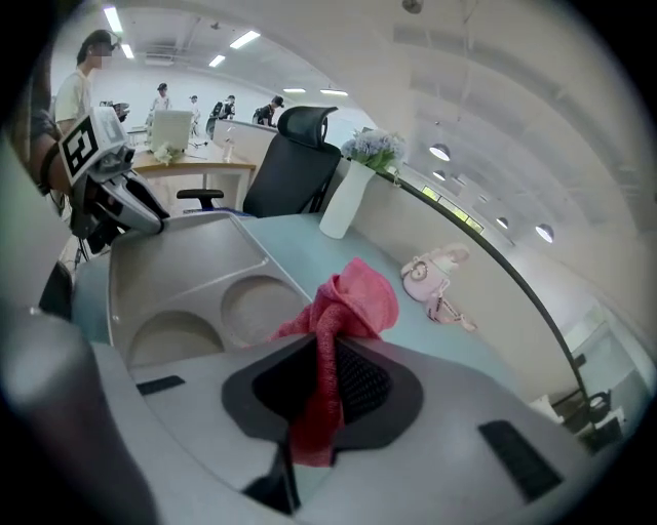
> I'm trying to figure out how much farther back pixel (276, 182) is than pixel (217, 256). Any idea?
Approx. 18.0 inches
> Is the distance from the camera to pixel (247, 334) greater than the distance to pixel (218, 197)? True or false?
False
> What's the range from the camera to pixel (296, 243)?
Approx. 15.9 inches
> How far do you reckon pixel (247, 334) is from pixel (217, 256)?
Approx. 4.3 inches
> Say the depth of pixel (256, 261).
Approx. 7.5 inches
